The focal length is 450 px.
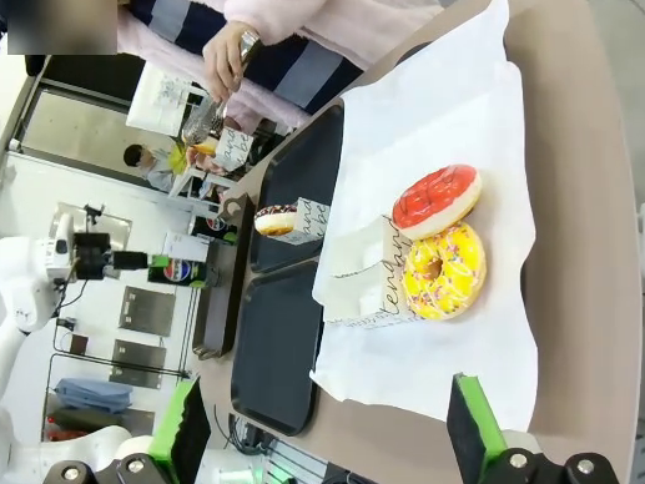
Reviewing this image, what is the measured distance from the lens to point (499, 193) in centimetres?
37.4

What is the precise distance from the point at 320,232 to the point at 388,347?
26.7cm

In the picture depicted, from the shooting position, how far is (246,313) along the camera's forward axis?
897 millimetres

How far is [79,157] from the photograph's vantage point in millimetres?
4862

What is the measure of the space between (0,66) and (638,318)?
17.885 ft

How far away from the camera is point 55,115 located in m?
4.856

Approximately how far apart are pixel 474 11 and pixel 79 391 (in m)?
4.573

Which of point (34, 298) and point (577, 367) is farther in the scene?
point (34, 298)

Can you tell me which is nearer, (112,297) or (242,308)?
(242,308)

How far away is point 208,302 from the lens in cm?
114.7

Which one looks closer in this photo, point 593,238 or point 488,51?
point 593,238

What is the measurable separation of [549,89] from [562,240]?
0.149 meters

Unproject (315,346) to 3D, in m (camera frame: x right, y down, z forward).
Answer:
(-0.010, 0.148, 0.632)

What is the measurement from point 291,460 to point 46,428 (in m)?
4.040

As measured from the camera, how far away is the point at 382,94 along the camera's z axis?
576 millimetres

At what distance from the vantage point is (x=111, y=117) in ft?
16.970

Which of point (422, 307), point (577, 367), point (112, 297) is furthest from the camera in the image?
point (112, 297)

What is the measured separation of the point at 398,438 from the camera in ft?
1.432

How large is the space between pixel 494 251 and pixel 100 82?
5.852 m

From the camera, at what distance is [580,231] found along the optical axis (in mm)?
317

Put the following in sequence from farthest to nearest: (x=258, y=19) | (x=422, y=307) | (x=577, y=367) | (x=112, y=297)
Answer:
(x=112, y=297), (x=258, y=19), (x=422, y=307), (x=577, y=367)

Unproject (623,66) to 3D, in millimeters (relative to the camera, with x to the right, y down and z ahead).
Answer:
(1016, -599, 1209)

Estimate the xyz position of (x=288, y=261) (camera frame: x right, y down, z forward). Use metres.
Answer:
(-0.059, 0.034, 0.786)
